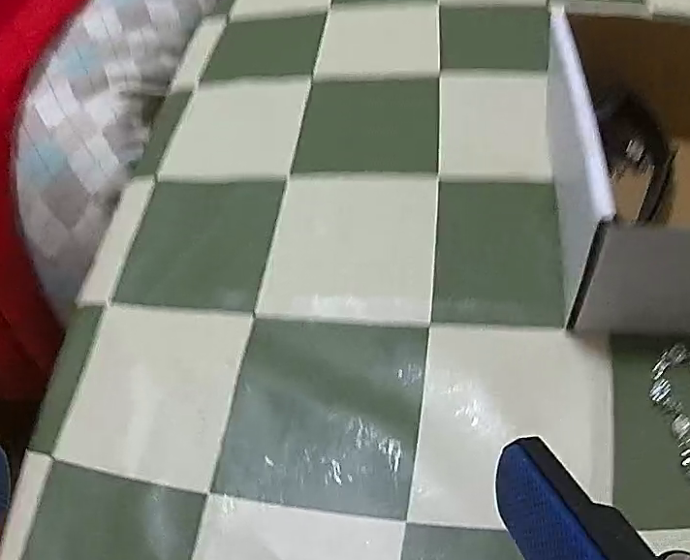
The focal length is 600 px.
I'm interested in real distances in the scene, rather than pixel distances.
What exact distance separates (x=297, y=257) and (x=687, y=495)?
0.189m

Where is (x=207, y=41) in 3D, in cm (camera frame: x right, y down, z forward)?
(-8.9, -16.2, 37.1)

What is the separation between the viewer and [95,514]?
0.205 m

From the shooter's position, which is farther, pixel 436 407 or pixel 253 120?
pixel 253 120

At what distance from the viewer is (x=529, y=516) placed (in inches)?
3.94

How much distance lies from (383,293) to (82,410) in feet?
0.449

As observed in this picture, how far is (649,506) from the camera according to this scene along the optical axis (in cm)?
18.0

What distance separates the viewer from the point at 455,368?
0.727 ft

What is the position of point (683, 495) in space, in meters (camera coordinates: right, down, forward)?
(0.125, 0.076, 0.179)

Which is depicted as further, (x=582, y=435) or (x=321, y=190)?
(x=321, y=190)

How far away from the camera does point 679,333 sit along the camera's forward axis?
0.210 metres

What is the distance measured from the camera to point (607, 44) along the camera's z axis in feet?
0.761

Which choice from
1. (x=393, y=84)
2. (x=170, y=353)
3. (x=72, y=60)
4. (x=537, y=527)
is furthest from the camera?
(x=72, y=60)

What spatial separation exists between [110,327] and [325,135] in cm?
14.4

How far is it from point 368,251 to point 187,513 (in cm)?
13.1

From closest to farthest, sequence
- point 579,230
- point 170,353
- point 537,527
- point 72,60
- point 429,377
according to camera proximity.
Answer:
1. point 537,527
2. point 579,230
3. point 429,377
4. point 170,353
5. point 72,60

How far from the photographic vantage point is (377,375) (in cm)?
22.5

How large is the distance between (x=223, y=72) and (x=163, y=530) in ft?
0.876

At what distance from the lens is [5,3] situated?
1.245ft

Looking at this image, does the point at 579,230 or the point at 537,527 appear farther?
the point at 579,230

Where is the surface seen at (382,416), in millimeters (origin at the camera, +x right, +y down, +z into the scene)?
(14, 50, 215)

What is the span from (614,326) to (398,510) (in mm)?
106

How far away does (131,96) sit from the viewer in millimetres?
369
